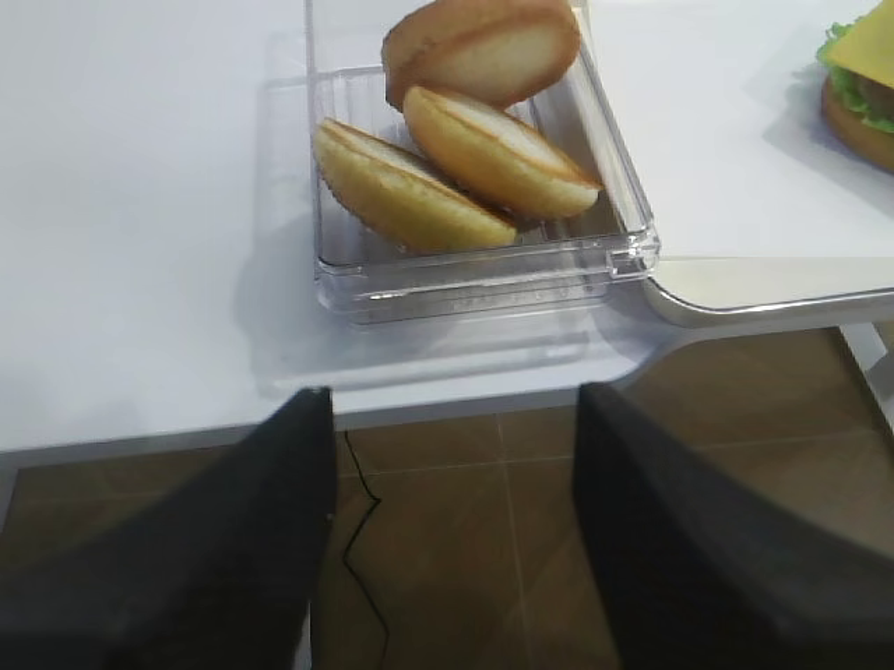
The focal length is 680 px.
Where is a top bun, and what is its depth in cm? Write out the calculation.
Position in the image: (495, 52)
Edge pixels: (382, 55), (577, 53)
Span in pixels = √((577 − 382)² + (55 − 53)²) = 195 px
Actual span ≈ 9.4 cm
Distance from the camera = focal length × actual span / span in pixels = 680 × 9.4 / 195 = 32.8 cm
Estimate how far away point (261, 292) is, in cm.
31.5
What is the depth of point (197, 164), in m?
0.363
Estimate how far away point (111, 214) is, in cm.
34.3
